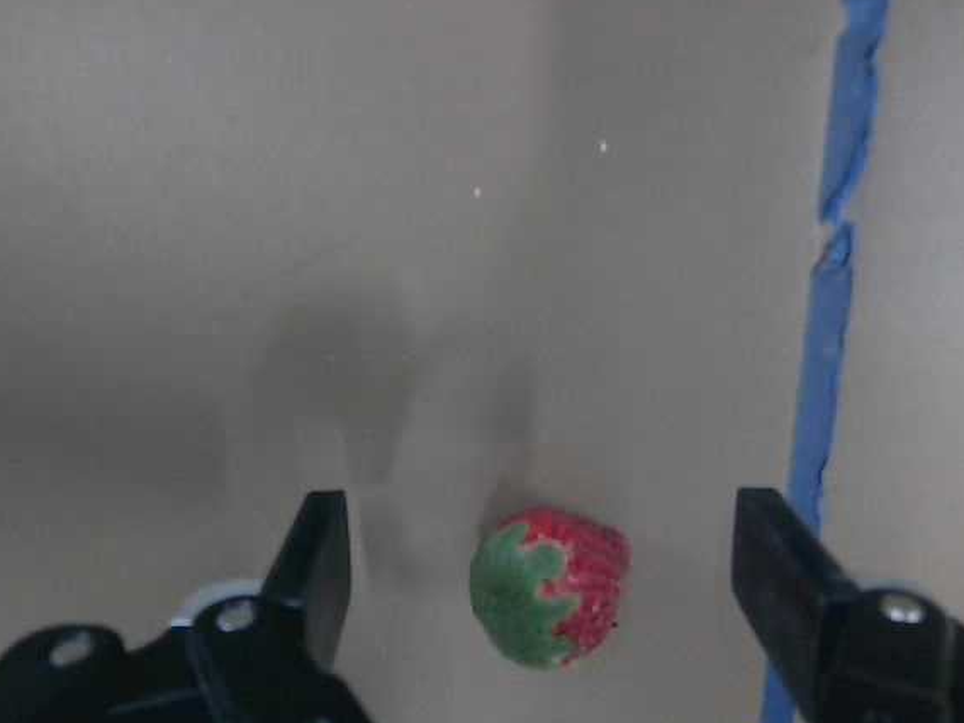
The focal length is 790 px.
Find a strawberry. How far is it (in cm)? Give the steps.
Pixel: (547, 571)
Edge pixels: (528, 666), (561, 511)
Apparent span = √((561 − 528)² + (666 − 511)²) = 158 px
Physical span ≈ 3.1 cm
Depth = focal length × physical span ÷ apparent span = 790 × 3.1 ÷ 158 = 15.5 cm
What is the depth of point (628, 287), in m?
0.16
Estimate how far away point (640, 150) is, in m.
0.15
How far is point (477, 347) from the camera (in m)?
0.16
